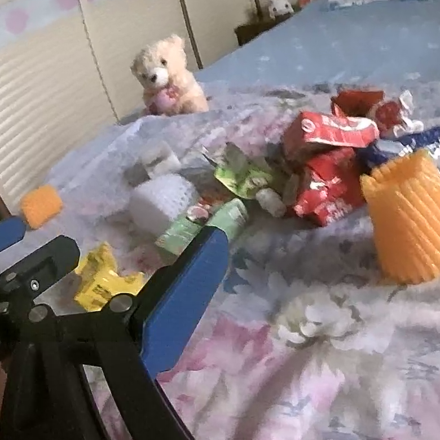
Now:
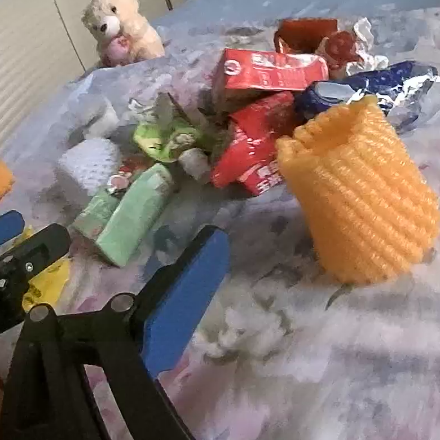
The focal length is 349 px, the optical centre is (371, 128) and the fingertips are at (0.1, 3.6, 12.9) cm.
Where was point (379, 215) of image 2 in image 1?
[433, 228]
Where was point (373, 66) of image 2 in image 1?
[412, 129]
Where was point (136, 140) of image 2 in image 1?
[218, 179]
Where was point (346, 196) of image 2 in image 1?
[412, 212]
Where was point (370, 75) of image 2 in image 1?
[414, 136]
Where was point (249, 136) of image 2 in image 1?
[323, 179]
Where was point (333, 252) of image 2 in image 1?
[396, 257]
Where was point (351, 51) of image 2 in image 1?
[397, 117]
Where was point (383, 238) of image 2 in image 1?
[434, 245]
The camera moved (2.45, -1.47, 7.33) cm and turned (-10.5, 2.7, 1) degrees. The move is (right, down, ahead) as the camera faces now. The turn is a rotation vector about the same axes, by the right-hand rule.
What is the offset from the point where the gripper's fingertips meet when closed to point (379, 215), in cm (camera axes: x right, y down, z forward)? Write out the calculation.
In image 1: (433, 228)
Lens distortion: small
Corrected for the turn = (433, 228) rotated by (10.5, -2.7, -1) degrees = (415, 160)
Disparity in y = 160 - 215 = -55 px
Pixels from centre = 160 - 128 = 32 px
Depth = (focal length × move down - pixels from centre × move ahead) / disparity = (349 × (-1.47) - 32 × 7.33) / (-55) = (-513.03 - 234.56) / (-55) = -747.59 / (-55) = 13.6 cm
Right of the camera = (x - centre x) × depth / focal length = (379 - 371) × 13.6 / 349 = 0.3 cm
Down from the camera = (y - centre y) × depth / focal length = (215 - 128) × 13.6 / 349 = 3.4 cm
Offset = (right, down, depth) - fingertips = (0.3, 3.4, 13.6) - (0.1, 3.6, 12.9) = (0.2, -0.2, 0.7) cm
If I closed now, would that point be between the fingertips? maybe
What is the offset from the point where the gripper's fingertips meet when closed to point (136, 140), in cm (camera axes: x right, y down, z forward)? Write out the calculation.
In image 1: (218, 179)
Lens distortion: too large to triangulate
Depth ≈ 22.5 cm
Right of the camera ≈ -18.3 cm
Down from the camera ≈ 0.9 cm
Offset = (right, down, depth) - fingertips = (-18.3, 0.9, 22.5) - (0.1, 3.6, 12.9) = (-18.4, -2.7, 9.6) cm
If I closed now, would that point be between the fingertips? no
